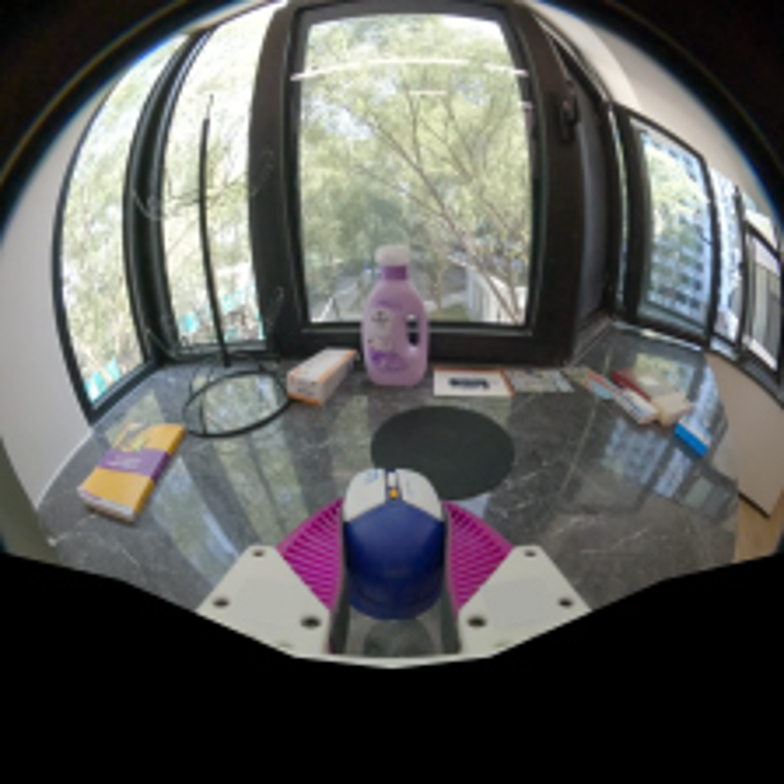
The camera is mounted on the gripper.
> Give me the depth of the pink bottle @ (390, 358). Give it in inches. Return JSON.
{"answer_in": 23.2}
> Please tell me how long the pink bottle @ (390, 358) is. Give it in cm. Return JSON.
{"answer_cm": 26.2}
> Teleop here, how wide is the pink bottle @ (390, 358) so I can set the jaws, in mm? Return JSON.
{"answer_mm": 112}
